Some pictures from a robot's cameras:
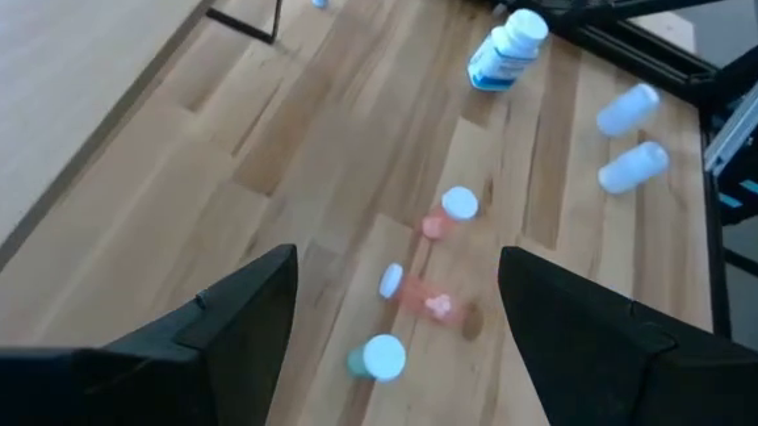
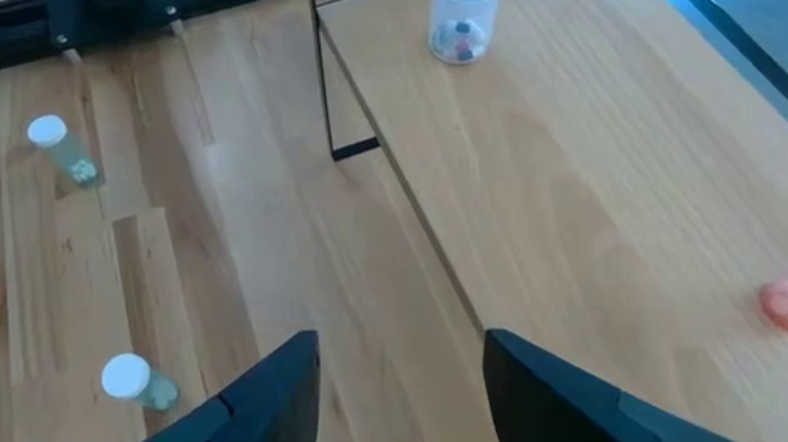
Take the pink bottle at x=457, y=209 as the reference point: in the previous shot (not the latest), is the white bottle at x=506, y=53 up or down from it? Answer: up
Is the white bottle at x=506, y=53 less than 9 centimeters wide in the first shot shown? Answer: yes
